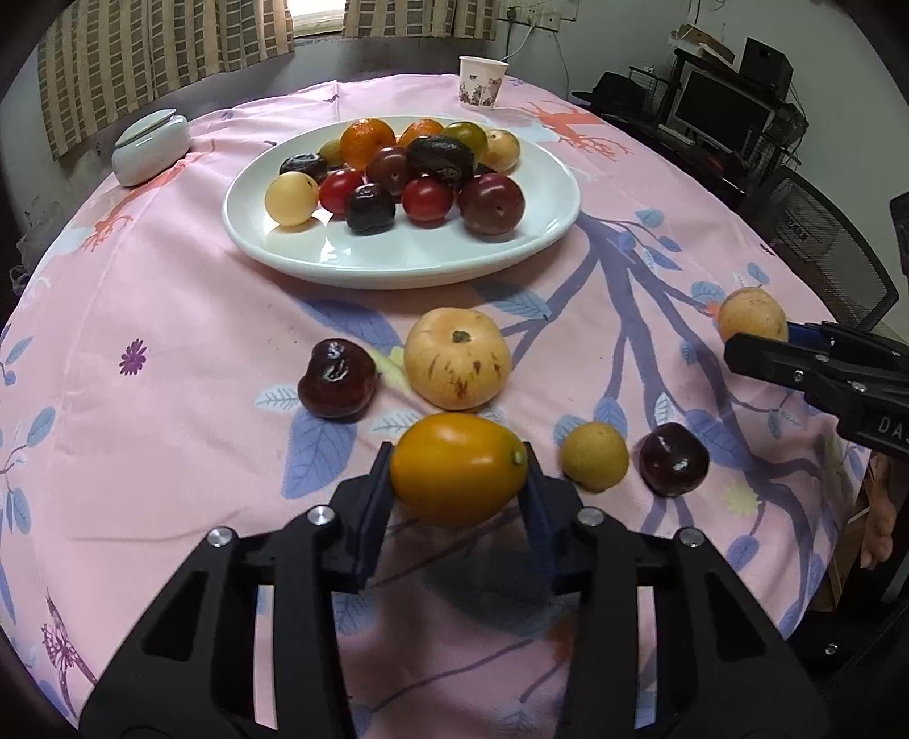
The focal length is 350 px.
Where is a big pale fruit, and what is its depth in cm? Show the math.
Pixel: (459, 358)
Opposite edges: (403, 359), (512, 359)
Span in the image = 512 - 403 = 109 px
Physical span ≈ 4.2 cm
Depth = focal length · physical span / span in the image = 350 · 4.2 / 109 = 13.5 cm
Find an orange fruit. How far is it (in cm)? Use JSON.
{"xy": [459, 476], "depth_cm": 9.4}
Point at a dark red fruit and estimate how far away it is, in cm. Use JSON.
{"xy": [337, 380], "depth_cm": 12.7}
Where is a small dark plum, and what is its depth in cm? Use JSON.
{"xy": [674, 459], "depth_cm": 11.6}
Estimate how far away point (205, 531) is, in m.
0.103
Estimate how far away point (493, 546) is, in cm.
11.2
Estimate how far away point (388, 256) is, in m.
0.193
